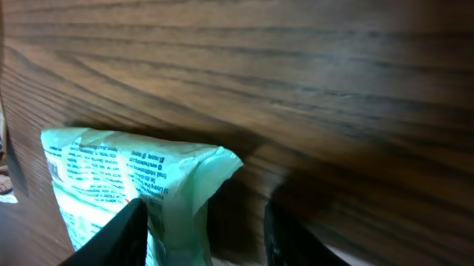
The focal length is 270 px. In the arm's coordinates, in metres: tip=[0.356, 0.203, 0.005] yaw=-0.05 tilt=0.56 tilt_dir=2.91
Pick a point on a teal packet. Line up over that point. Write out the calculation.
Teal packet: pixel (112, 167)
Spot straight below the gripper: (212, 214)
Gap right in the picture: about -0.042 m
Gap up in the picture: about 0.010 m
Picture right, in the arm's axes = (cos(yaw), sin(yaw)) = (cos(-0.05), sin(-0.05)) = (0.999, -0.050)
Picture up, in the arm's axes = (-sin(yaw), cos(yaw)) = (0.050, 0.999)
Move = gap right * picture right + gap up * picture up = -0.042 * (0.999, -0.050) + 0.010 * (0.050, 0.999) = (-0.041, 0.012) m
Goal = tip + move = (0.356, 0.203) + (-0.041, 0.012) = (0.315, 0.215) m
Distance to move = sqrt((-0.041)^2 + 0.012^2) = 0.043 m
Lined up before moving (within 0.02 m)? 0.043 >= 0.02, so no
